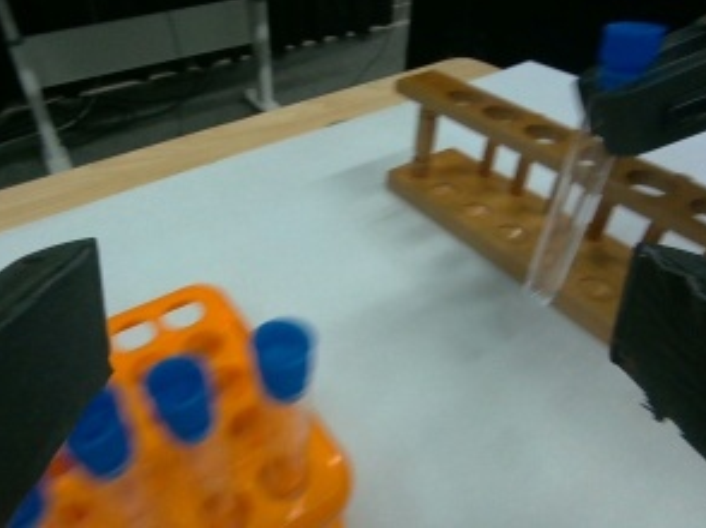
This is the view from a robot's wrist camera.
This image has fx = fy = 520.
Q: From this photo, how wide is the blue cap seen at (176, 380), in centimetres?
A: 1.2 cm
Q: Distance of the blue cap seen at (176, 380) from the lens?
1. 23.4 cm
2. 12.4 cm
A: 2. 12.4 cm
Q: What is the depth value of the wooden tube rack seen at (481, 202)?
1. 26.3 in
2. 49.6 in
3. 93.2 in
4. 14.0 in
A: 4. 14.0 in
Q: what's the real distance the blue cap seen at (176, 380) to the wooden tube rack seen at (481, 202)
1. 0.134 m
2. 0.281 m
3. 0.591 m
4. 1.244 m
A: 2. 0.281 m
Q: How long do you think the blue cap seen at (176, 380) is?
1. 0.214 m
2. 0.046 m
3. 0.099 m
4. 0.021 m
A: 4. 0.021 m
